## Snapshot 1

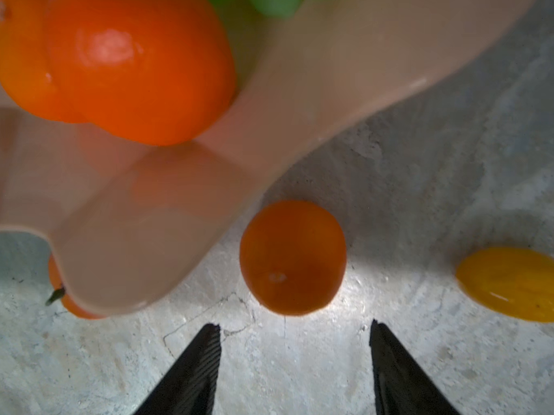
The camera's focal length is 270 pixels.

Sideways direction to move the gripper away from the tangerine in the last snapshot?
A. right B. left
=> A
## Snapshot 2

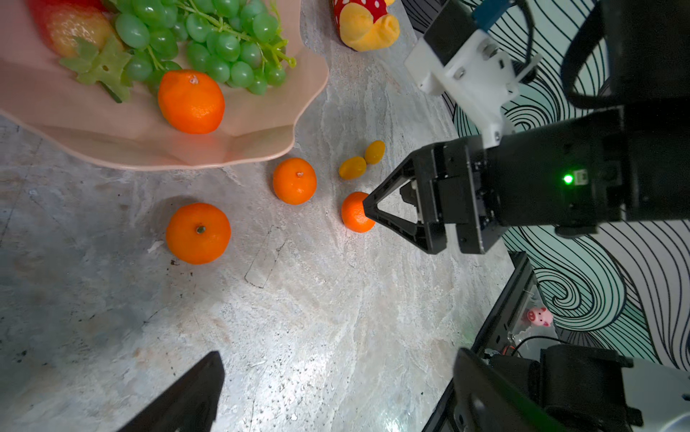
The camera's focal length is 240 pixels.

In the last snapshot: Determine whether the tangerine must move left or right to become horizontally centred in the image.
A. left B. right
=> B
